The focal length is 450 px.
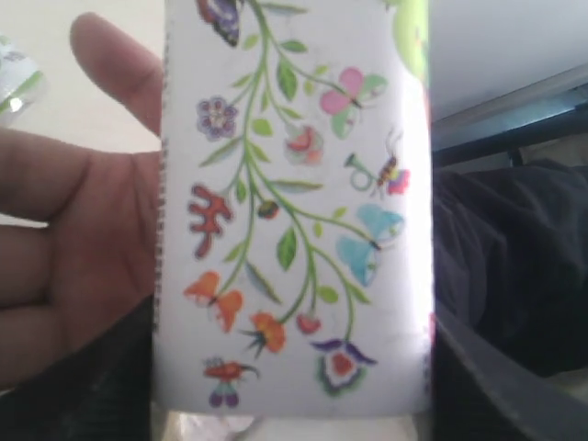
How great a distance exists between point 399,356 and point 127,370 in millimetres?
49

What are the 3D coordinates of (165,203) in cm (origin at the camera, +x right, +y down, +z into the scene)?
(-2.5, 0.1, 8.9)

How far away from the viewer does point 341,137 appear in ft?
0.28

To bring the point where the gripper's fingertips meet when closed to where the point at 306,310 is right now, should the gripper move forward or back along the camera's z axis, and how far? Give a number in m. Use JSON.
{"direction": "back", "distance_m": 0.039}

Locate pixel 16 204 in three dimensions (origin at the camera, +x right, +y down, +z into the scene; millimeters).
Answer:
(-75, 1, 125)

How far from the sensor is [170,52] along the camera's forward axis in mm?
92

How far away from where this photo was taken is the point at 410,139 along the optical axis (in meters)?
0.09

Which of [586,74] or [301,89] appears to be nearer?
[301,89]

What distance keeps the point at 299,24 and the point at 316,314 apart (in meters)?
0.05

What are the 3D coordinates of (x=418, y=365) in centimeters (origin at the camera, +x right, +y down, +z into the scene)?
(2.4, 3.1, 8.5)

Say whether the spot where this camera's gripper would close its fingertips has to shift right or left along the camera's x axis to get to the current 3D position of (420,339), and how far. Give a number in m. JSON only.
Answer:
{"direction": "right", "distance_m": 0.022}

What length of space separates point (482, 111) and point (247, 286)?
103.6 centimetres

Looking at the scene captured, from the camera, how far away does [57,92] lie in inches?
9.72

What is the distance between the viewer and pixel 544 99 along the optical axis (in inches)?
37.03

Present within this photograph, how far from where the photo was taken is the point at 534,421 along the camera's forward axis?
0.209ft

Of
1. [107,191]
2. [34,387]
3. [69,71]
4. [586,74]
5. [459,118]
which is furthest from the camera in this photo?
[459,118]

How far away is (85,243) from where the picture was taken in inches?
5.23

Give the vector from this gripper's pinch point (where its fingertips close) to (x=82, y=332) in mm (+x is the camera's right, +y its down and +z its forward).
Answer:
(-62, 6, 10)

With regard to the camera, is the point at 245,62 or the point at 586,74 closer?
the point at 245,62

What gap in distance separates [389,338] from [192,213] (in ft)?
0.14

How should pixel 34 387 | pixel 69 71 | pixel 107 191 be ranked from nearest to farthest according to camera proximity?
1. pixel 34 387
2. pixel 107 191
3. pixel 69 71

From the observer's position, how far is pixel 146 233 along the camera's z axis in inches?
5.48

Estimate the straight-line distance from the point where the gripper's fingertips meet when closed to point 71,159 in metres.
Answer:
0.08

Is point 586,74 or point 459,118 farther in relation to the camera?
point 459,118

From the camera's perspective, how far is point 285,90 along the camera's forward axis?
0.09 meters

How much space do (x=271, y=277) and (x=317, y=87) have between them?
1.43 inches

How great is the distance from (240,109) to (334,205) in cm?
2.5
